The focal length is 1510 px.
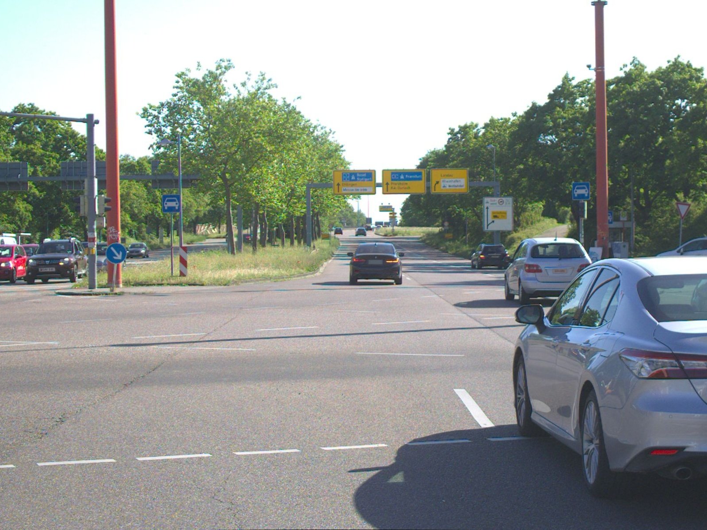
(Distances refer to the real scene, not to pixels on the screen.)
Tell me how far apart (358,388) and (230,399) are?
64.3 inches

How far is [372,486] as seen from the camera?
9658mm

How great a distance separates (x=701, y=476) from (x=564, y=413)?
9.11 feet

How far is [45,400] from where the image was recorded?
1439 centimetres

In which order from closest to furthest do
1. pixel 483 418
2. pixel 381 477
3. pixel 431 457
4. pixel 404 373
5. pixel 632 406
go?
pixel 632 406 < pixel 381 477 < pixel 431 457 < pixel 483 418 < pixel 404 373

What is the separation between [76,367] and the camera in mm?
18017

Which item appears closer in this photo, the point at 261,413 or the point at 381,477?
the point at 381,477

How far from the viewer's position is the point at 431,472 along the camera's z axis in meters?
10.3

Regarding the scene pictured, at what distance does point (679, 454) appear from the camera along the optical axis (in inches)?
310

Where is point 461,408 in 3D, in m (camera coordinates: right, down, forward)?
(0.99, 1.31, 13.95)

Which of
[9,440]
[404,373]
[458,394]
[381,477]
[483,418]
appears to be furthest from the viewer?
[404,373]

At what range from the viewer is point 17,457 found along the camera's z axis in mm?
10929

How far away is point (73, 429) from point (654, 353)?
581 cm

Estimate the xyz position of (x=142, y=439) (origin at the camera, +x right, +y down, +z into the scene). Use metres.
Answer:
(-1.66, 1.36, 11.84)

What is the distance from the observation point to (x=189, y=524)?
834 cm

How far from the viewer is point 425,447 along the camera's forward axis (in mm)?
11580

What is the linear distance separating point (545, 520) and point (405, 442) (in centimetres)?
333

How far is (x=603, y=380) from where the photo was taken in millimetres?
9149

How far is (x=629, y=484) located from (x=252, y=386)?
782 centimetres

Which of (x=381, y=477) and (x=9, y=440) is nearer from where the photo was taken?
(x=381, y=477)

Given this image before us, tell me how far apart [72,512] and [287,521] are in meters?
1.29

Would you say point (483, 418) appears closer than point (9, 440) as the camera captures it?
No

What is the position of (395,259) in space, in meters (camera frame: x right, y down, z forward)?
(1.41, -0.19, 50.98)
